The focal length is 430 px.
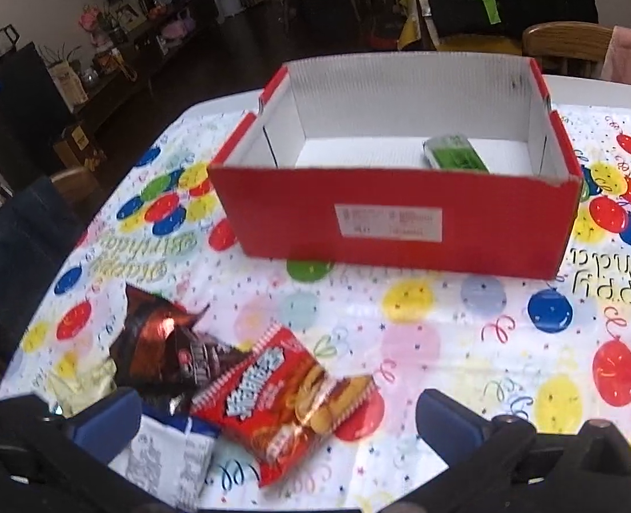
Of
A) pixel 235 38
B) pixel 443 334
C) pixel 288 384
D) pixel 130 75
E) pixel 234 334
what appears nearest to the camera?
pixel 288 384

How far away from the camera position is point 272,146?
42.9 centimetres

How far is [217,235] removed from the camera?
0.43m

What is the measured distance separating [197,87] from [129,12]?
1296 mm

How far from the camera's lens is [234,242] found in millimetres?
420

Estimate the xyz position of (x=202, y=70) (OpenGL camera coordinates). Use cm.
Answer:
(-83.6, 144.6, -298.0)

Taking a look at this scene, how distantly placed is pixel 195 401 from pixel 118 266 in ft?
0.75

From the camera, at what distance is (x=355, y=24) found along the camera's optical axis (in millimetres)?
3027

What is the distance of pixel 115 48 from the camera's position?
2.63 metres

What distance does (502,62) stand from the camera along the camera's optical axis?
381mm

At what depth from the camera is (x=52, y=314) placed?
0.41 m

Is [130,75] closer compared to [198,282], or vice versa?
[198,282]

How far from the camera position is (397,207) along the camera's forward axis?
301 mm

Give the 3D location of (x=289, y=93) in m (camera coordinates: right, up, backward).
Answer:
(-0.027, 0.189, -0.467)

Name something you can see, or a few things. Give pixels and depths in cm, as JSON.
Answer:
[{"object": "table", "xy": [595, 127], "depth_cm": 44.0}, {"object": "white packet", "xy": [167, 460], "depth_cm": 24.1}, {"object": "balloon-print cloth", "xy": [547, 338], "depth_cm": 27.9}, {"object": "red packet", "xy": [290, 406], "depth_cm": 25.0}, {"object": "dark brown packet", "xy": [170, 343], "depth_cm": 29.7}, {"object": "red box", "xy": [395, 223], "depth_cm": 31.4}]

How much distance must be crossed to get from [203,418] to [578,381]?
0.26m

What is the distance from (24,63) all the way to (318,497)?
2.50 m

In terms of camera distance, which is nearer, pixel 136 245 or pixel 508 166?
pixel 508 166
